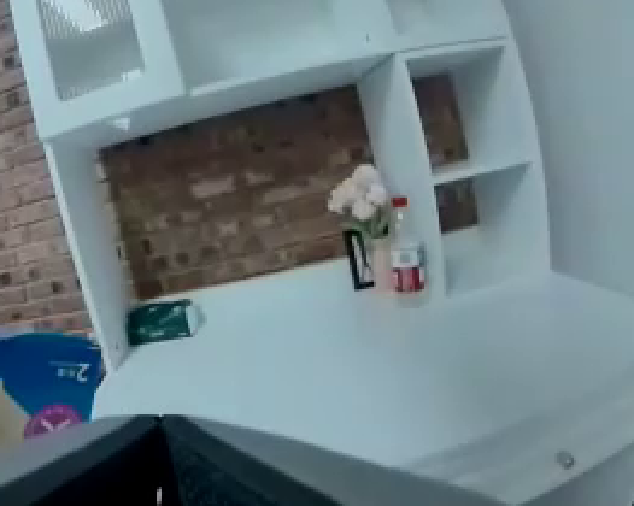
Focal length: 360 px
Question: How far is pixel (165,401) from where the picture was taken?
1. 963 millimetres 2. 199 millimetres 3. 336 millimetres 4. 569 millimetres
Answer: 4.

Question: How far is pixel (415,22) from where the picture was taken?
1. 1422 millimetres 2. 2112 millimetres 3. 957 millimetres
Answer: 3.

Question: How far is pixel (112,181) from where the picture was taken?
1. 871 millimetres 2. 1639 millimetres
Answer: 1.

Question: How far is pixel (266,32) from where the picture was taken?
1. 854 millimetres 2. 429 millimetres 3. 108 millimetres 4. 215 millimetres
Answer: 1.

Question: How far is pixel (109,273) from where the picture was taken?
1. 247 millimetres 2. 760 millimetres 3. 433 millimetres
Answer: 2.

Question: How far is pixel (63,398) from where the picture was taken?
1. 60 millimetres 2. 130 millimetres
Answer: 2.

